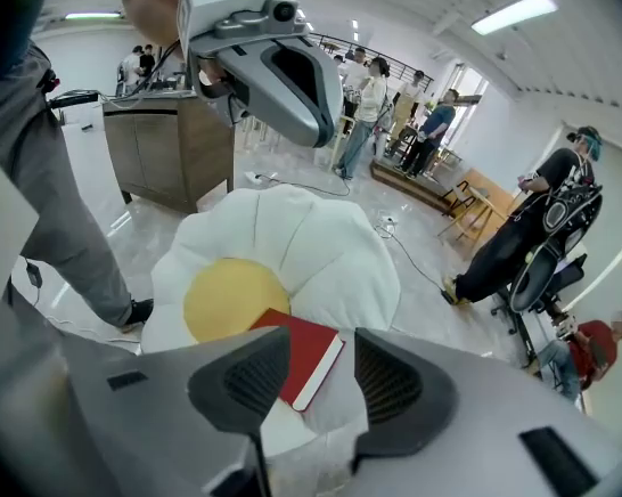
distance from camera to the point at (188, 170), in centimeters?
It's roughly 71.2 centimeters from the lens.
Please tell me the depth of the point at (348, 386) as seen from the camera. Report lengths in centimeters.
29.1 centimeters.
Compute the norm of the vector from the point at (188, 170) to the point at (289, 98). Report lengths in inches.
Around 35.6 inches.
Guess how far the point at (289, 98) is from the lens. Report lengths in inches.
Its depth is about 3.5 inches.
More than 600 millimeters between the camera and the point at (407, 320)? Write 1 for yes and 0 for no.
1
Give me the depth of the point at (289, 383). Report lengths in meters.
0.267 meters, roughly.
